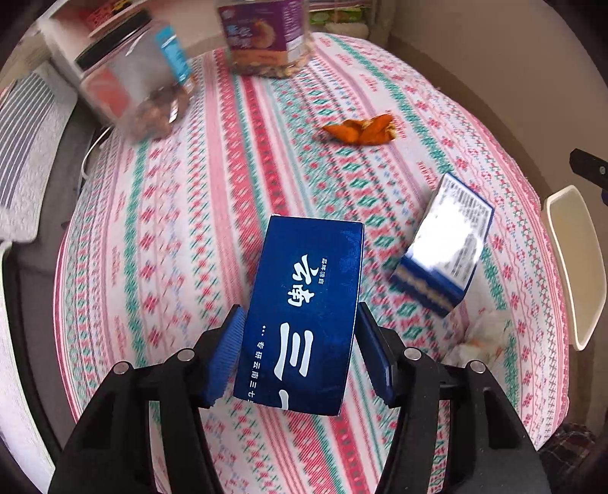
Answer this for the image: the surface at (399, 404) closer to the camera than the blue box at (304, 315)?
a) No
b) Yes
b
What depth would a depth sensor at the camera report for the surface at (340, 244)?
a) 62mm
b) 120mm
b
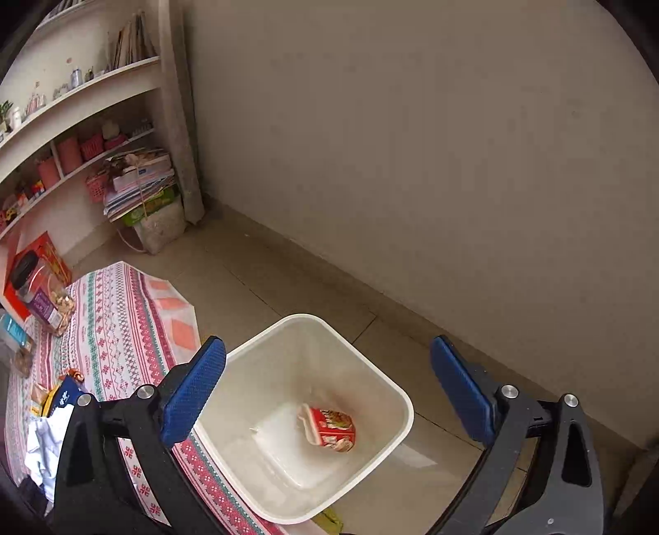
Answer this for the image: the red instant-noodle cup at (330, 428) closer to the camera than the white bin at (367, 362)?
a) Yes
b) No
b
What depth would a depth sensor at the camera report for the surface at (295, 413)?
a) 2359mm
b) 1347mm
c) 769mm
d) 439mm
d
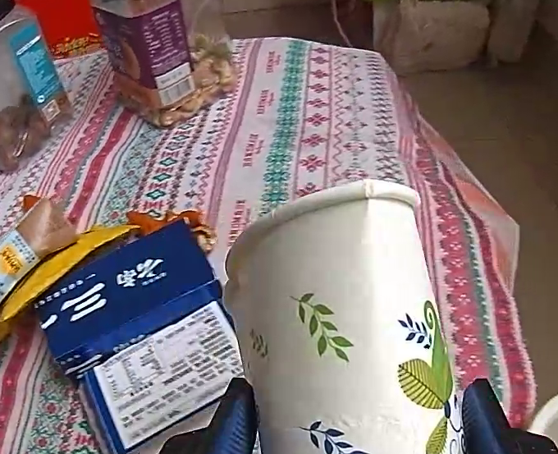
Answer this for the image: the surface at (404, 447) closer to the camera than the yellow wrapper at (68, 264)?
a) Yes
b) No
a
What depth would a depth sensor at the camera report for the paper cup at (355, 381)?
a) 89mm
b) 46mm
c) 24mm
a
